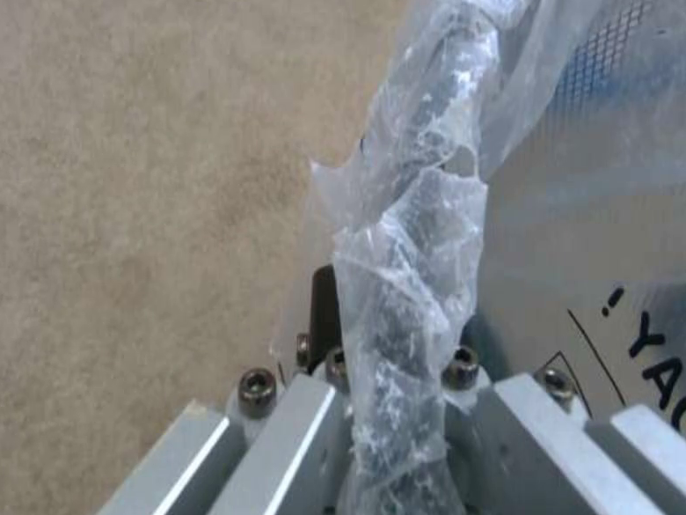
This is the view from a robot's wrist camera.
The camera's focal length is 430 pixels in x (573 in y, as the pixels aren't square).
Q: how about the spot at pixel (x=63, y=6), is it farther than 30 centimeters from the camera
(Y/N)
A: Y.
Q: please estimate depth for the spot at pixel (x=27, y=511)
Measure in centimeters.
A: 32.8 centimeters.
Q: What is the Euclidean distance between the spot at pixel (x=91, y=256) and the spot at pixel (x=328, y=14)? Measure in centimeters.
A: 34.7 centimeters.
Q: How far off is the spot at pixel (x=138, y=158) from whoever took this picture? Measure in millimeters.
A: 446 millimeters.
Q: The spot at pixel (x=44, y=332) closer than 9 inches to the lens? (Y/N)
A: N.
